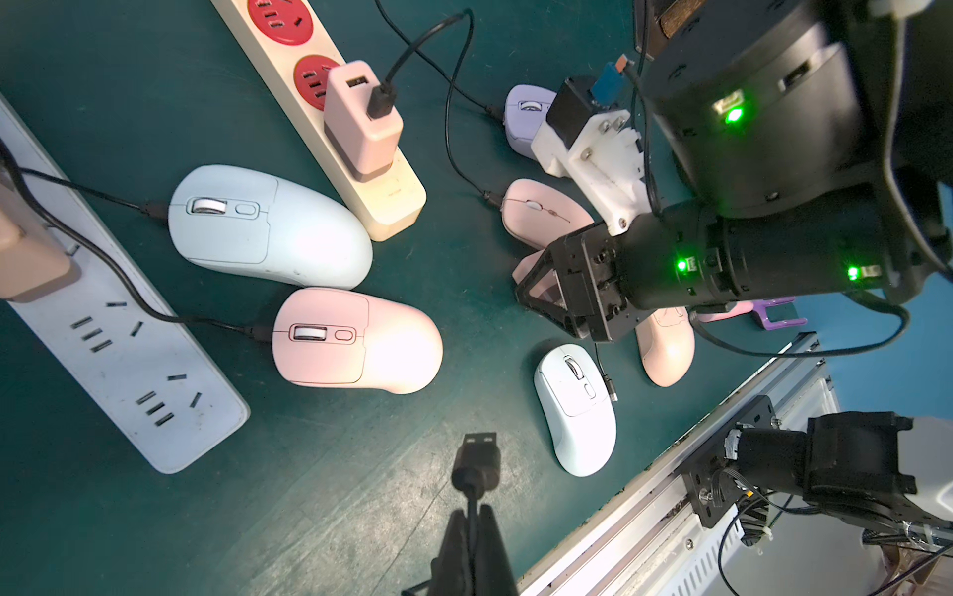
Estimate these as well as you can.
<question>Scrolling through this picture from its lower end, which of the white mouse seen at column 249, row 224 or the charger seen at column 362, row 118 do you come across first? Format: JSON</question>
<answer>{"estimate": "the white mouse"}</answer>
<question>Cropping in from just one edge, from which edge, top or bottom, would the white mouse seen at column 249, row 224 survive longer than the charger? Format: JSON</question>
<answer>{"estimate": "top"}</answer>
